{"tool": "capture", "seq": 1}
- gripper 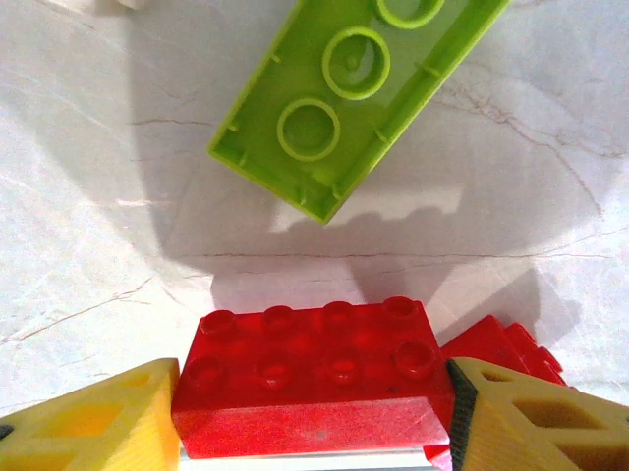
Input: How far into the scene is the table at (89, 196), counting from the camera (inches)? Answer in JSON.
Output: {"answer_in": 3.9}
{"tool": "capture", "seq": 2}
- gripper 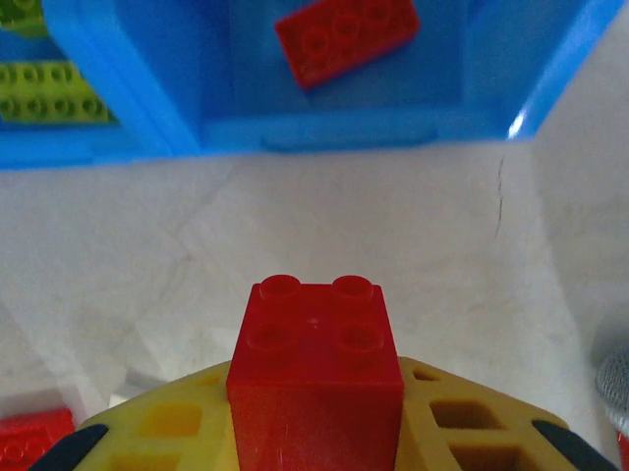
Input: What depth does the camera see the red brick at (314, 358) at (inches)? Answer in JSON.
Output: {"answer_in": 2.8}
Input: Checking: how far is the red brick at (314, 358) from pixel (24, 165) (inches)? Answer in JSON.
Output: {"answer_in": 8.1}
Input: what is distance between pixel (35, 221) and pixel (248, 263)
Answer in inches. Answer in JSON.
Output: {"answer_in": 5.6}
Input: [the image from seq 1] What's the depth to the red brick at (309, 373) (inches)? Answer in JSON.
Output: {"answer_in": 3.3}
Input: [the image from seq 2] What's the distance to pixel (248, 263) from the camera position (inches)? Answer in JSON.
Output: {"answer_in": 9.3}
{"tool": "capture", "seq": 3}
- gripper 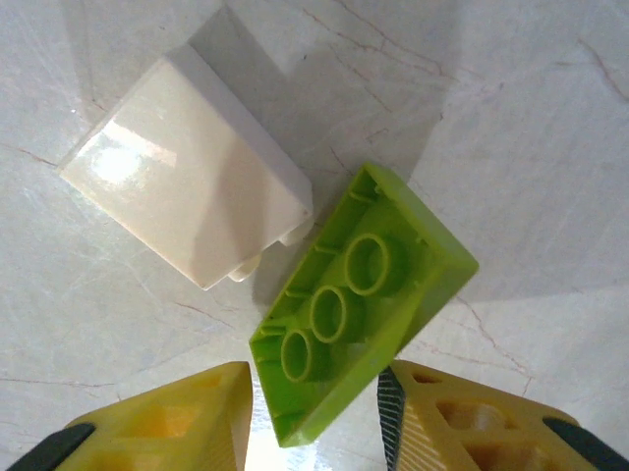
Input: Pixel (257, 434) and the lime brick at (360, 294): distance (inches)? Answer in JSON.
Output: {"answer_in": 4.1}
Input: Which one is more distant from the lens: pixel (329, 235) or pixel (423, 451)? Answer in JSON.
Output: {"answer": "pixel (329, 235)"}
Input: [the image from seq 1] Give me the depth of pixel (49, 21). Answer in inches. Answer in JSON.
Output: {"answer_in": 3.2}
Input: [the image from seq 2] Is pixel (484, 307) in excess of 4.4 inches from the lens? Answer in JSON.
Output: {"answer": true}
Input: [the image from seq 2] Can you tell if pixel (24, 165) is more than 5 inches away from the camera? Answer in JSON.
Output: {"answer": true}
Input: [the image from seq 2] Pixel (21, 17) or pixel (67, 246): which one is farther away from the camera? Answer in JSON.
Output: {"answer": "pixel (67, 246)"}
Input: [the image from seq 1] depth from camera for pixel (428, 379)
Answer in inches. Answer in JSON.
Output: {"answer_in": 3.2}
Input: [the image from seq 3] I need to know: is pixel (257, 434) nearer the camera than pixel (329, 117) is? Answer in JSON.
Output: {"answer": false}
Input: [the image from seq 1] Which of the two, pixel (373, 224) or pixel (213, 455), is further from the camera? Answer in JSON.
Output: {"answer": "pixel (373, 224)"}
